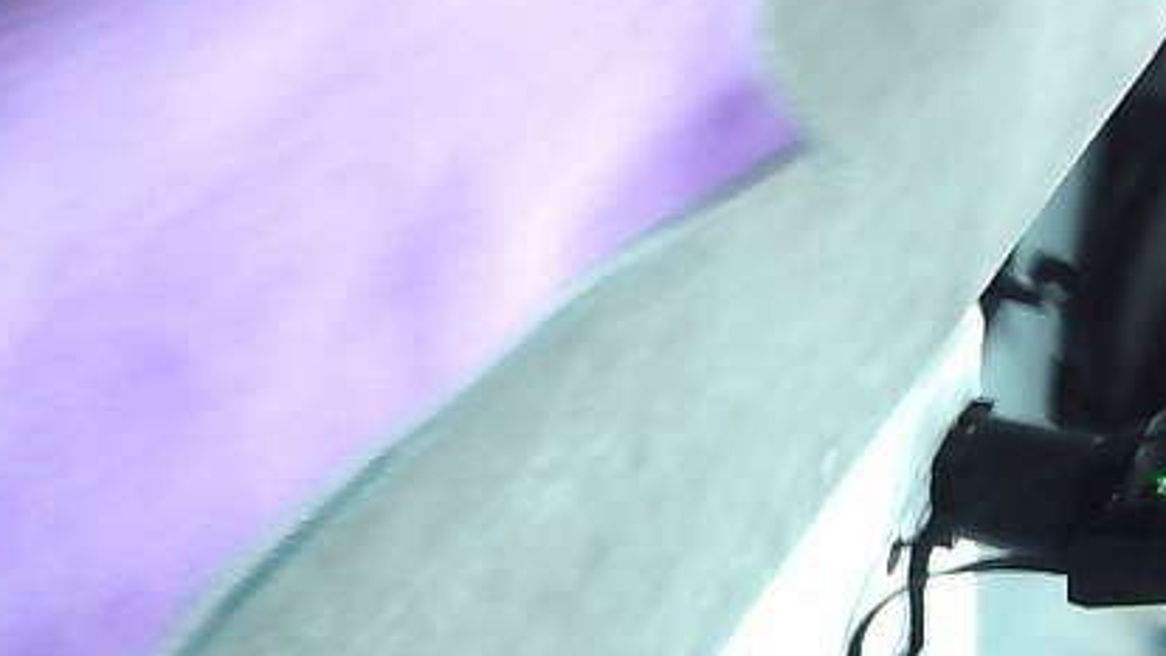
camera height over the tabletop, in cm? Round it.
About 17cm.
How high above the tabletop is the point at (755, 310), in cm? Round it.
About 0cm.
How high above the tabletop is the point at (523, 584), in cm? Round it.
About 0cm.
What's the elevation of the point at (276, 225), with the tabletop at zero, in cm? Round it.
About 2cm.
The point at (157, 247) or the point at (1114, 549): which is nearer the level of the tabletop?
The point at (157, 247).
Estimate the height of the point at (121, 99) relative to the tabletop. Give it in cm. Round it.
About 3cm.
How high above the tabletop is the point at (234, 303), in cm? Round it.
About 2cm.
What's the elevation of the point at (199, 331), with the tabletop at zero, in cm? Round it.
About 2cm.
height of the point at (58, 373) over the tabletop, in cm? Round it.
About 2cm.
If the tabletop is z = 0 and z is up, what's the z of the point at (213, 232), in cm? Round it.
About 2cm.
